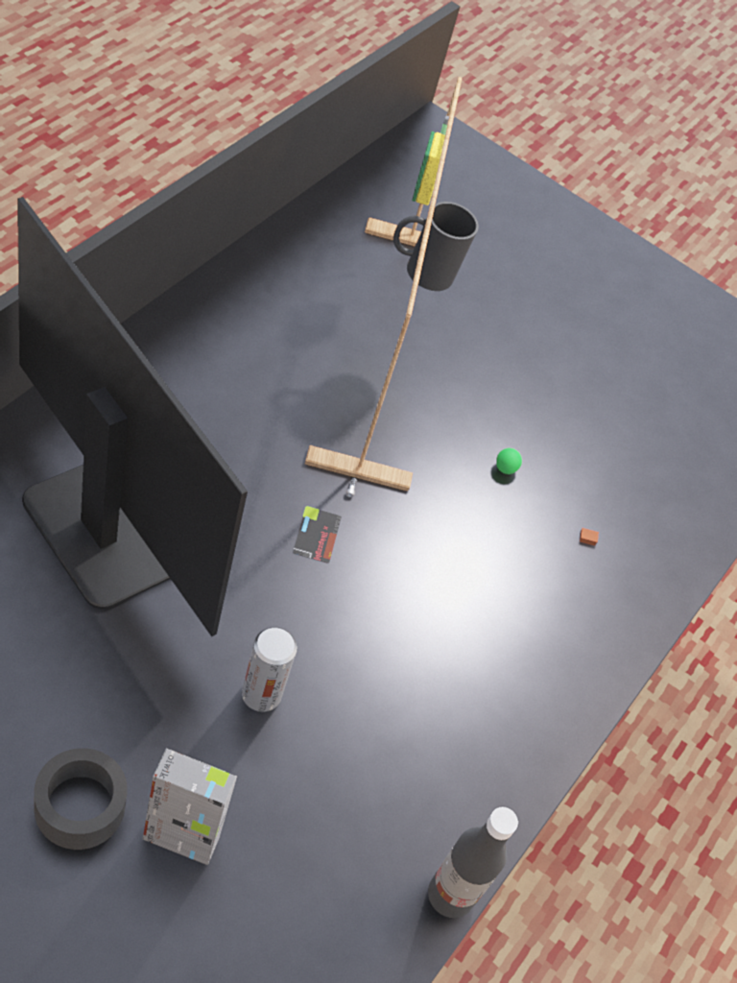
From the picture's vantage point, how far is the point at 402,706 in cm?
176.7

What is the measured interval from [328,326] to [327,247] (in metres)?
0.18

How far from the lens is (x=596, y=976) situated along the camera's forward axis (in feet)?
8.46

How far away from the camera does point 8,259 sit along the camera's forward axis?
132.59 inches

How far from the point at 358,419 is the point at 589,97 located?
2.62 meters

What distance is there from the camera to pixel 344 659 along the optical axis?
1791 mm

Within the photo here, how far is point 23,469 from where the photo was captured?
1.87 meters

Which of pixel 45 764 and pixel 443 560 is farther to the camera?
pixel 443 560

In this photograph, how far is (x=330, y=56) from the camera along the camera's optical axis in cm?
413.3

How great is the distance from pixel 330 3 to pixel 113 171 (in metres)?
1.12

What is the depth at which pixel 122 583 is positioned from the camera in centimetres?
178.1

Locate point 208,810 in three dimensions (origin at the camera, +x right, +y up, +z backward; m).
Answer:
(-0.177, -0.353, -1.470)

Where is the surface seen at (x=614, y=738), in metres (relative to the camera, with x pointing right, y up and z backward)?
(0.537, -0.539, -2.900)

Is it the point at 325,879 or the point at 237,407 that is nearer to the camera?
the point at 325,879

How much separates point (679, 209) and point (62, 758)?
3015 mm

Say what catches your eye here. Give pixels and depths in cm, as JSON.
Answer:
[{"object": "card", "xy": [317, 535], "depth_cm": 190.1}, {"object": "block", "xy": [588, 537], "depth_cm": 198.5}]

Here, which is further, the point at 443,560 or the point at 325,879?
the point at 443,560

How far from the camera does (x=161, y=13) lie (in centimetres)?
408.8
